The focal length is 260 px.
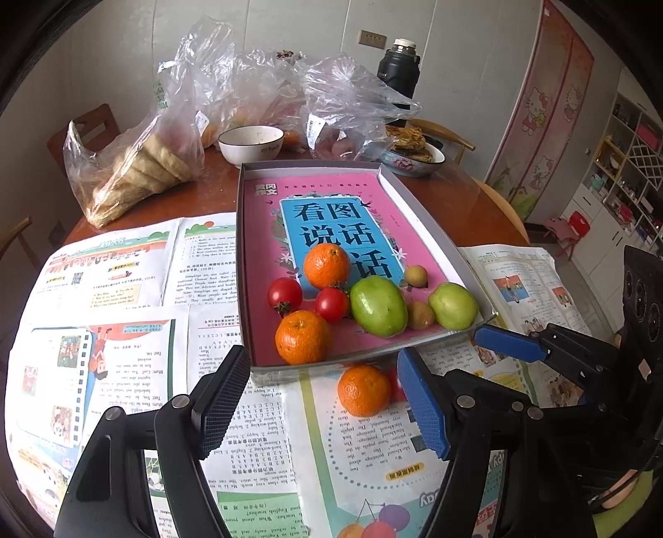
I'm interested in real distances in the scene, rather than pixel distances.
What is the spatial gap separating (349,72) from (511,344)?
49.6 centimetres

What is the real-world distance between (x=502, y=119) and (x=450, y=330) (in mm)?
1652

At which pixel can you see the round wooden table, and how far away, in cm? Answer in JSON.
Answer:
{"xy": [477, 207], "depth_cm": 43.9}

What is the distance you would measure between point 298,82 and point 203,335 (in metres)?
0.446

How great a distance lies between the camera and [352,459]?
15.2 cm

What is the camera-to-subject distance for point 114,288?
21.4cm

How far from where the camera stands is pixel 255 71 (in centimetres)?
30.4

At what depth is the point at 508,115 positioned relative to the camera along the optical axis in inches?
40.38

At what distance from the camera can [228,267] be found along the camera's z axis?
0.256m

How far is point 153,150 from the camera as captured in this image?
0.284 meters

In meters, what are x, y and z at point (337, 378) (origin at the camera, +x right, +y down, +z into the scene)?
(0.008, 0.076, 0.195)

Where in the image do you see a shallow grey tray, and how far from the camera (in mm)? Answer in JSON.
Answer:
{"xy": [314, 166], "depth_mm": 368}

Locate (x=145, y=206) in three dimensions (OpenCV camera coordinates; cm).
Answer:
(-27.9, -11.7, 30.9)

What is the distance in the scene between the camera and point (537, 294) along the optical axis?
297mm

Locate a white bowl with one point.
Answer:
[250,142]

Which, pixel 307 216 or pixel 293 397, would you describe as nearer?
pixel 293 397

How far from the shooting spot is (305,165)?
36.2 centimetres

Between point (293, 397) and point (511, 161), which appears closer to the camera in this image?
point (293, 397)

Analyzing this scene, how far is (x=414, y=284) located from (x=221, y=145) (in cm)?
35.8

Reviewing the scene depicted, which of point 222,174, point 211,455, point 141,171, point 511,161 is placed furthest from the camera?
point 511,161

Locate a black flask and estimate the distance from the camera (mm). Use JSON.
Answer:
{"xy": [398, 70], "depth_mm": 425}
